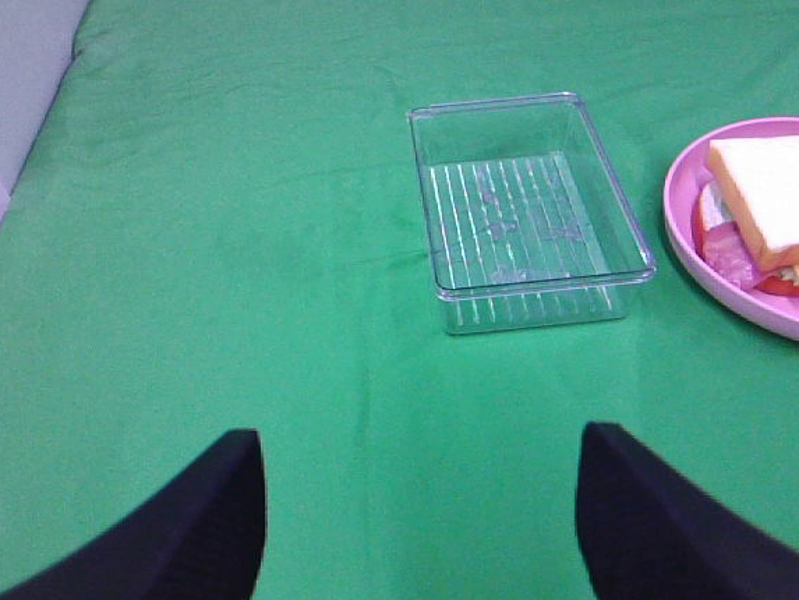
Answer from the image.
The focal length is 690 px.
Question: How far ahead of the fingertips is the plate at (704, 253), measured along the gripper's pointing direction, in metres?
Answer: Roughly 0.335 m ahead of the tips.

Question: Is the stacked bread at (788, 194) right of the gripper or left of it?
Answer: I'd say right.

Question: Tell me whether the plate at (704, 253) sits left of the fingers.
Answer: no

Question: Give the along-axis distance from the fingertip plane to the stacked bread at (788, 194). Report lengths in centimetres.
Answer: Close to 32.7 cm.

